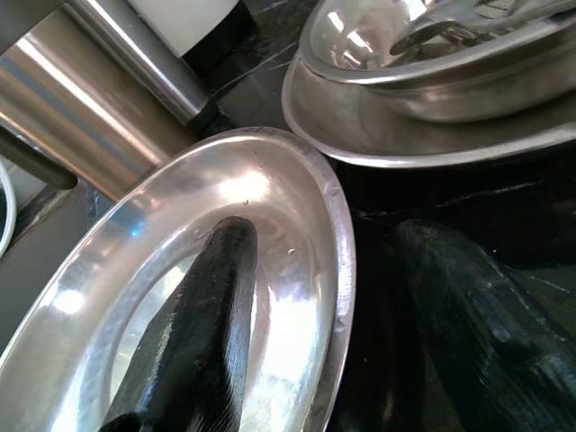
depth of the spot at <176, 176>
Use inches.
7.9 in.

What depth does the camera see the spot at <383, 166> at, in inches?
4.4 in.

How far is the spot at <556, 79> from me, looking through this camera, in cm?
10.9 cm.

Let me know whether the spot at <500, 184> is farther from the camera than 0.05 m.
Yes.

